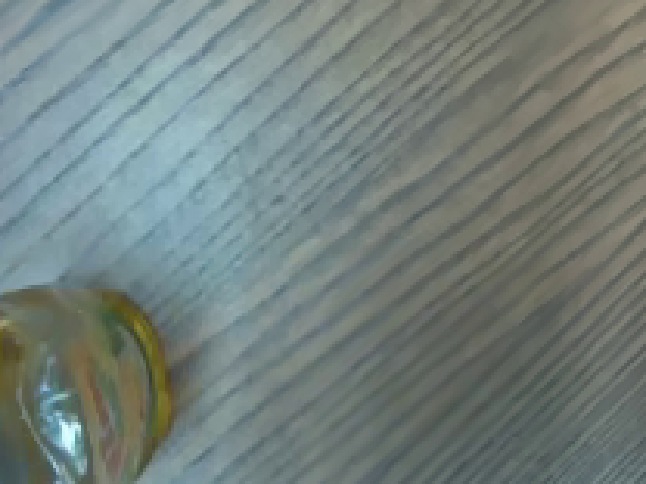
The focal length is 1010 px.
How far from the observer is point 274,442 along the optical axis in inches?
13.14

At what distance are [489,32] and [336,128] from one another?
2.41 inches

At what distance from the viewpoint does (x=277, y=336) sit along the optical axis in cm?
33.4

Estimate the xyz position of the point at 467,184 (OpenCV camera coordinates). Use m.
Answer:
(0.049, -0.019, 0.336)

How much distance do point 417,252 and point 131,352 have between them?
95 millimetres

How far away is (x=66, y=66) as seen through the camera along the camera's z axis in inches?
13.15

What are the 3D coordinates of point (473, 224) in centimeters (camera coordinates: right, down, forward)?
(5.1, -0.6, 33.6)

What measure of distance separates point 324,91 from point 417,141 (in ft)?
0.114

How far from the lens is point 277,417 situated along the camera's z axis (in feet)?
1.095

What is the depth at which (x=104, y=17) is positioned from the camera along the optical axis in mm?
334

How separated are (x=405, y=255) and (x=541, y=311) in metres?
0.050

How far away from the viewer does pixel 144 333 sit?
0.325 m

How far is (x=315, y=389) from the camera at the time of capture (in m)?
0.334

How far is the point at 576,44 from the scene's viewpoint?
33.7 cm

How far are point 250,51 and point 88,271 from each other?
0.284 ft

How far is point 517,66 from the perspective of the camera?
0.336 metres

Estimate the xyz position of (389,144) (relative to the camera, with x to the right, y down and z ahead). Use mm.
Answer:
(23, -33, 335)

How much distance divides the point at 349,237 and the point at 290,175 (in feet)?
0.092
